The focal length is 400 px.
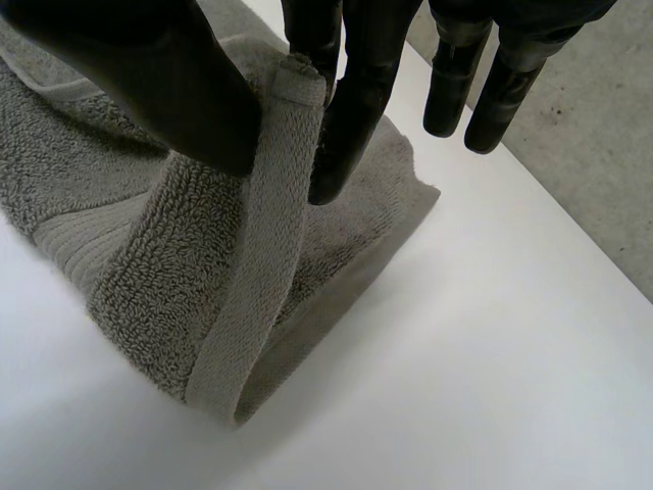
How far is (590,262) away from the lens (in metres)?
0.480

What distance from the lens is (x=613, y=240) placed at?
52.0 centimetres

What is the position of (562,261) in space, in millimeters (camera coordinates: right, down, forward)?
(264, 22, 439)

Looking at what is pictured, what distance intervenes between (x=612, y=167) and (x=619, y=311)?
0.611 feet

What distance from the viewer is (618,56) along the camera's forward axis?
475 millimetres

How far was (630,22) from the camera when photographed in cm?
46.2

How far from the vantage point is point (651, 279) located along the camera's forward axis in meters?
0.501

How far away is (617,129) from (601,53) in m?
0.094

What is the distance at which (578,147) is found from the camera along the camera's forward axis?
1.718 feet

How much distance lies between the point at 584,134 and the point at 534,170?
2.95 inches

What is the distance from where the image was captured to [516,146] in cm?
57.5

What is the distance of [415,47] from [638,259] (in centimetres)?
44.2

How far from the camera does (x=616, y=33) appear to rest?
47.2 centimetres

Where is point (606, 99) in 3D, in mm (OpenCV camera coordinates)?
(351, -176, 493)
